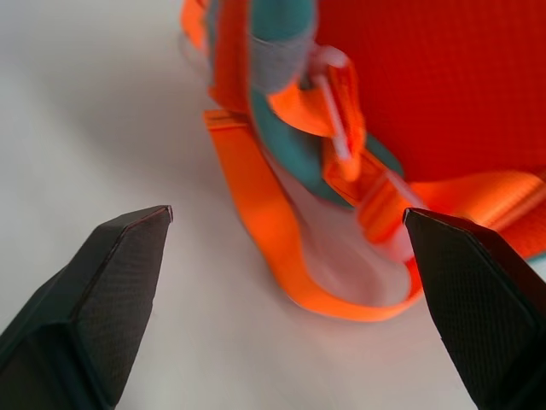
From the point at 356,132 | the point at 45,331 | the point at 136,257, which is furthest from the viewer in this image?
the point at 356,132

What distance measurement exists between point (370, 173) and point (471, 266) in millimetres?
81

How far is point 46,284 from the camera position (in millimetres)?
62

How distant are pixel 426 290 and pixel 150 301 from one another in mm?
71

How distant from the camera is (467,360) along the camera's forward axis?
0.07 m

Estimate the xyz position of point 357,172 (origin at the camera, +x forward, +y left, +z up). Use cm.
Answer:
(14.3, -3.8, 1.3)

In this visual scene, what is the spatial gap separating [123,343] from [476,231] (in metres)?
0.08

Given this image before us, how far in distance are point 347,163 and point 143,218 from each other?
8.4 centimetres

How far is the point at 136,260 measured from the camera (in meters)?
0.08

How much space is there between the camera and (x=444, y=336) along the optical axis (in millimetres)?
78

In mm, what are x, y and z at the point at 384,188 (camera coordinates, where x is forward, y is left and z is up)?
(140, -48, 7)

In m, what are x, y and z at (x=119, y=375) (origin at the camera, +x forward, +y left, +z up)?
(0.068, 0.031, -0.035)

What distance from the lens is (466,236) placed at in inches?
2.83

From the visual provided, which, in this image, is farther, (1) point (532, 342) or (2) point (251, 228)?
(2) point (251, 228)

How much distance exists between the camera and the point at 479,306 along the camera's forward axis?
0.217ft

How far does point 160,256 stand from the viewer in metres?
0.10

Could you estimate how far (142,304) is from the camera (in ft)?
0.26

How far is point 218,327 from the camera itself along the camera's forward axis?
13.9cm

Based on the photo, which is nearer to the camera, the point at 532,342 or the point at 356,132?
the point at 532,342

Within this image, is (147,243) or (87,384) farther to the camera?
(147,243)

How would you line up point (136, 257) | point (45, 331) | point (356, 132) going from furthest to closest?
point (356, 132), point (136, 257), point (45, 331)
